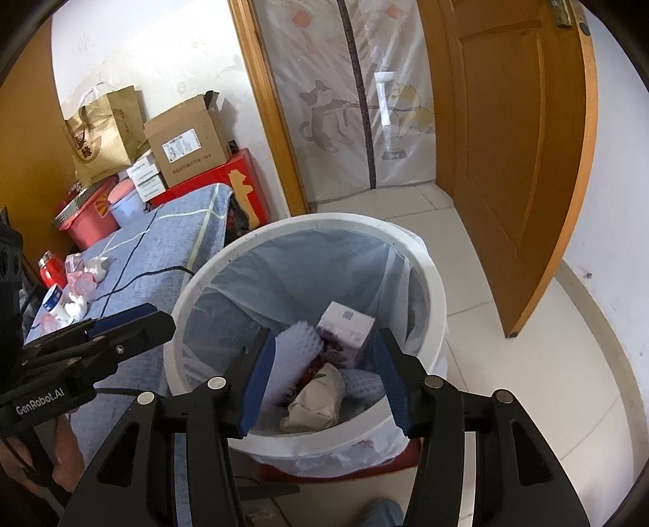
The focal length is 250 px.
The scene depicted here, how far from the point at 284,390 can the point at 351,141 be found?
1.230 m

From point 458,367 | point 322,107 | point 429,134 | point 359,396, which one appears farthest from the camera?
point 429,134

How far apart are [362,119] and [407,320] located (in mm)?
1172

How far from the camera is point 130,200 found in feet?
2.331

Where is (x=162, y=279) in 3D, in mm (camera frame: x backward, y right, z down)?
(-258, -192, 8)

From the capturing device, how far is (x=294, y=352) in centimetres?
23.2

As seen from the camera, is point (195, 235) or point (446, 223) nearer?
point (195, 235)

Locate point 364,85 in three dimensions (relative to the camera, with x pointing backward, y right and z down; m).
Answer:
(-0.934, 0.201, -0.891)

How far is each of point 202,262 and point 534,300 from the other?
0.714 m

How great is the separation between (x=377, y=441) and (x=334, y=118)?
1252 millimetres

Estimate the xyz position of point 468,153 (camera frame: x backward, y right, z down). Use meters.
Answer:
(-0.787, 0.584, -0.474)

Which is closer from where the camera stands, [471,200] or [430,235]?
[471,200]

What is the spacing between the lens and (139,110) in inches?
23.88

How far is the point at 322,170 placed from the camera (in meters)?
1.242

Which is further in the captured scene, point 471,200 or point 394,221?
point 394,221

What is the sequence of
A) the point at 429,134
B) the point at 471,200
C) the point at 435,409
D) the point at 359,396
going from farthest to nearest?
the point at 429,134 → the point at 471,200 → the point at 359,396 → the point at 435,409

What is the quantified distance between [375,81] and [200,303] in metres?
1.230

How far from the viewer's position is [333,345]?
0.824 ft

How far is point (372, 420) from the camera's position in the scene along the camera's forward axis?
116 mm

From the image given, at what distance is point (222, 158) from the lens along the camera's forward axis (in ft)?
2.390

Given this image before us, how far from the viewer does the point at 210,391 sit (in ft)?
0.229

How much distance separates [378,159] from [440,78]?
0.576m

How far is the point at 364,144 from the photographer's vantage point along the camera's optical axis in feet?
3.804
